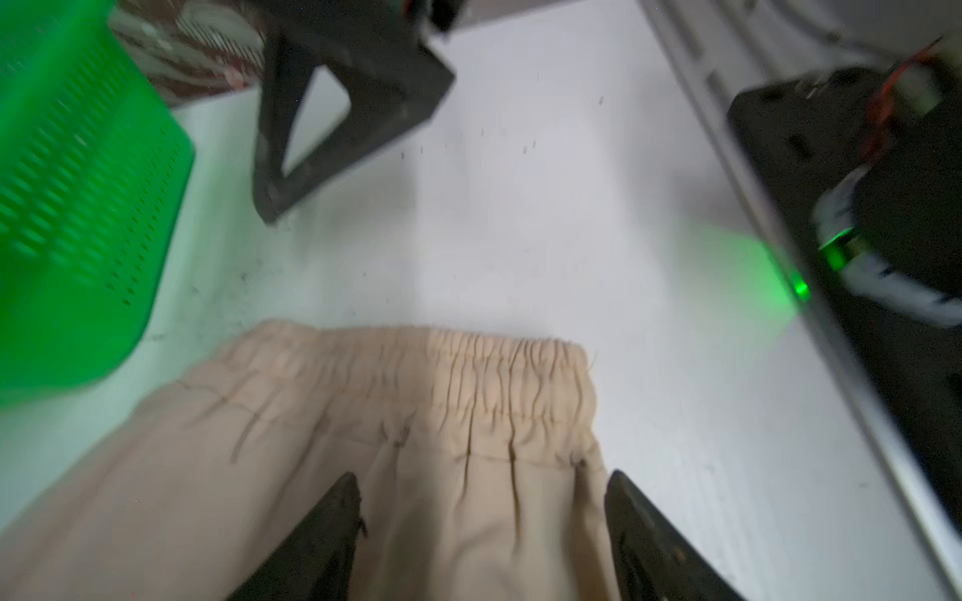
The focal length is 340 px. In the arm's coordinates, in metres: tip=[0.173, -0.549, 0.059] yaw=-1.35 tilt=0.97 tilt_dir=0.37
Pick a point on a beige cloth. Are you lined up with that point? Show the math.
Beige cloth: pixel (456, 418)
Going straight down, the gripper lands at: (495, 487)
Offset right in the image ≈ -0.015 m
Offset up in the image ≈ 0.023 m
Image right, in the arm's axes = (cos(yaw), sin(yaw)) = (cos(-1.35), sin(-1.35)) = (0.219, -0.976)
Image up, in the arm's axes = (-sin(yaw), cos(yaw)) = (0.976, 0.219)
Move = offset right × image right + offset up × image up = -0.015 × (0.219, -0.976) + 0.023 × (0.976, 0.219) = (0.019, 0.020) m
Target = tip + move = (0.173, -0.549) + (0.019, 0.020) = (0.192, -0.529) m
Length of the move = √(0.019² + 0.020²) = 0.028 m
Lined up (within 0.02 m)? 0.028 ≥ 0.02, so no
